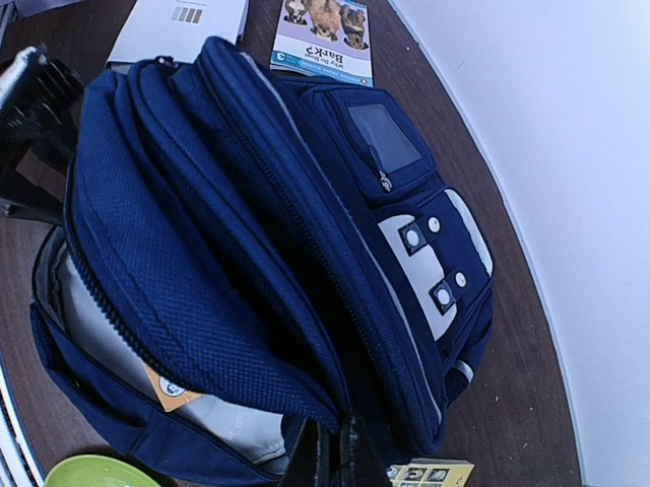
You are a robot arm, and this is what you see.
**Question:** Is the camera more than 20 cm away from the point at 252,448?
**Answer:** yes

**Question:** What's the camera depth reading for the point at 247,111? I need it in centimetres. Digits only.
**Answer:** 10.1

**Question:** Estimate, in the real 3D scene, the distance from the point at 593,451 to the point at 206,219. I need it in centimetres. Digits only.
**Answer:** 73.9

**Question:** how far away is the point at 593,451 from the camera in this shot
I need it in centimetres. Digits only.
**Answer:** 42.5

**Question:** So how far away from us is the point at 435,270 in this picture? I need it in centimetres. Digits only.
**Answer:** 28.3

**Question:** Is the point at 541,252 farther from the camera than the point at 206,219, or is it the other way around?
**Answer:** point at 541,252

